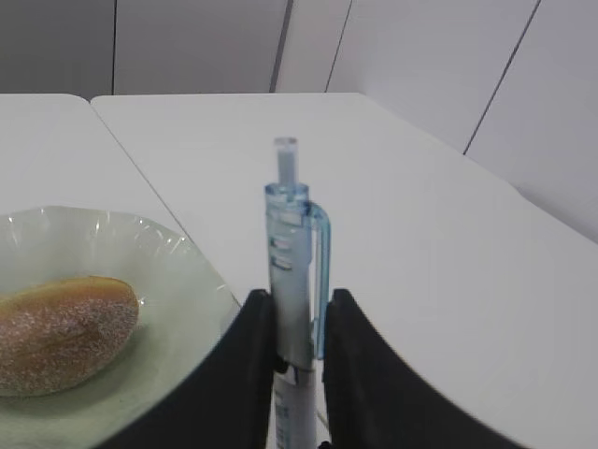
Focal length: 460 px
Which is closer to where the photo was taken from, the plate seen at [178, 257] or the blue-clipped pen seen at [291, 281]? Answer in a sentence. Weighing the plate seen at [178, 257] against the blue-clipped pen seen at [291, 281] for camera distance, the nearer is the blue-clipped pen.
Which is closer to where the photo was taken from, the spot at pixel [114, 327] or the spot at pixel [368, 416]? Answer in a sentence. Weighing the spot at pixel [114, 327] against the spot at pixel [368, 416] for camera distance, the nearer is the spot at pixel [368, 416].
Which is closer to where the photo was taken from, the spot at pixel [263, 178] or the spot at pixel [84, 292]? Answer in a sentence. Weighing the spot at pixel [263, 178] against the spot at pixel [84, 292] for camera distance, the nearer is the spot at pixel [84, 292].
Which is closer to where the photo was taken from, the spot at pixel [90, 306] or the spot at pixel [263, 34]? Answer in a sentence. Weighing the spot at pixel [90, 306] against the spot at pixel [263, 34] for camera distance, the nearer is the spot at pixel [90, 306].
